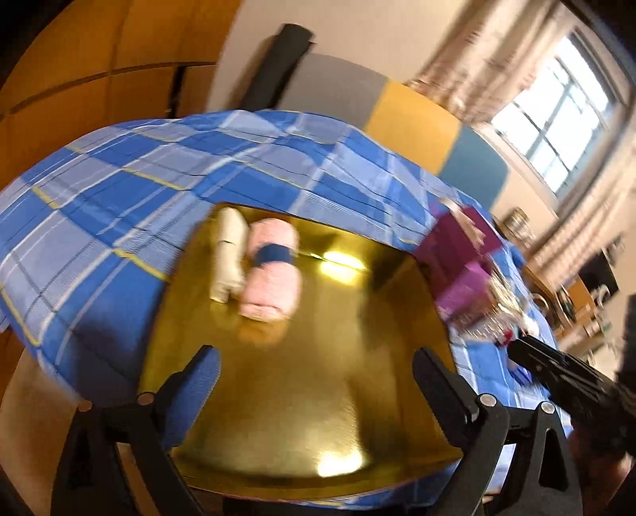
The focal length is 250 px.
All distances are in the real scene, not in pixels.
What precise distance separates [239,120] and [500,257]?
930 millimetres

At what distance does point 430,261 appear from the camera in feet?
0.979

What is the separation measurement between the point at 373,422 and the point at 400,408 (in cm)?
4.0

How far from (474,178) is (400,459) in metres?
1.172

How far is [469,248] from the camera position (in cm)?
24.3

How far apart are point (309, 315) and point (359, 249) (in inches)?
4.62

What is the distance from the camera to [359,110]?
2.697 ft

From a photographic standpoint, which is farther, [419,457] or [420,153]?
[420,153]

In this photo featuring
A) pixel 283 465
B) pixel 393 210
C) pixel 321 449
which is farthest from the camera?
pixel 393 210

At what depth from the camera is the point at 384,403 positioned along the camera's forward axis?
223 mm

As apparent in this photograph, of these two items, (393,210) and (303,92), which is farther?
(303,92)

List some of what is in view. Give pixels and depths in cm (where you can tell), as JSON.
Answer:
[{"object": "blue band", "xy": [275, 255]}, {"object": "blue plaid cover", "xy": [119, 190], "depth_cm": 28.1}, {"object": "shiny gold tray", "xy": [309, 397], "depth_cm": 20.3}, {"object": "cream roll", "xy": [229, 254], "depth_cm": 22.4}]

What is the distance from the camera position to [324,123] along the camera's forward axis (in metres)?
0.689

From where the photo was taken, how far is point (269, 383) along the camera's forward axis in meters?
0.199

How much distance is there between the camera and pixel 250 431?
16.4 centimetres

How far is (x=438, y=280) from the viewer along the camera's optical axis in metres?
0.278

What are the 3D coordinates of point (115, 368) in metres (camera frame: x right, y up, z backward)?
(-0.174, -0.079, -0.148)

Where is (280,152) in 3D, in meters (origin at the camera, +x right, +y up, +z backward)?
(-0.084, 0.300, -0.529)
